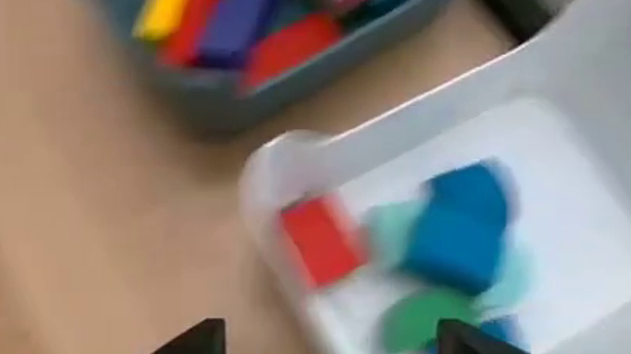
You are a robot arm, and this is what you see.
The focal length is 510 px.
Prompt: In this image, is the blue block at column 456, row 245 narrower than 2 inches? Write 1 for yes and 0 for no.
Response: 1

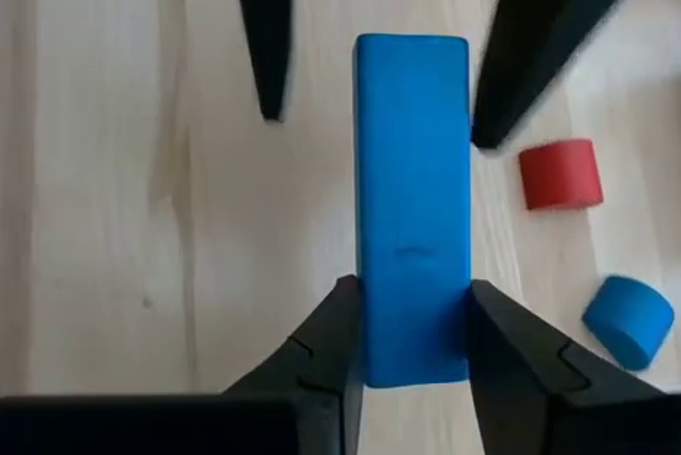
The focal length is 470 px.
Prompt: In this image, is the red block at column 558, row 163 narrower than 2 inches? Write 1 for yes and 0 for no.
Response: 1

